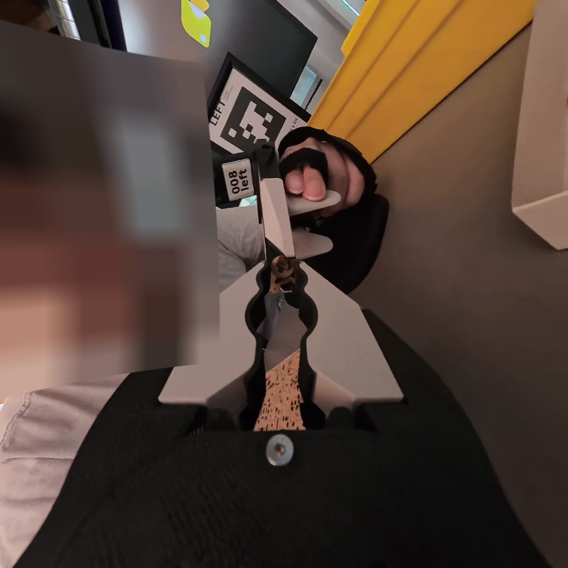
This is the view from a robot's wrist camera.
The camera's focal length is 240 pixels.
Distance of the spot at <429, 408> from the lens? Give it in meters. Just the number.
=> 0.062
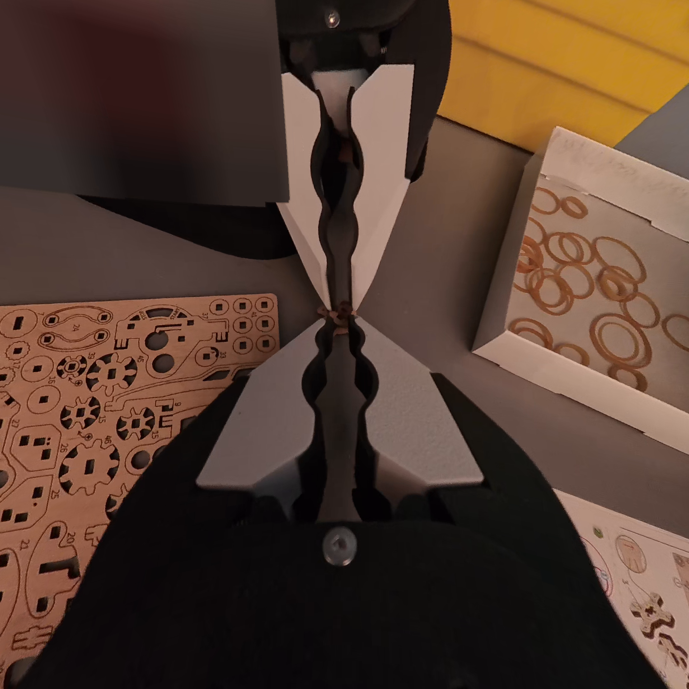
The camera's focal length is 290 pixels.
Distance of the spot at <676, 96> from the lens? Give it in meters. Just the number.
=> 0.318
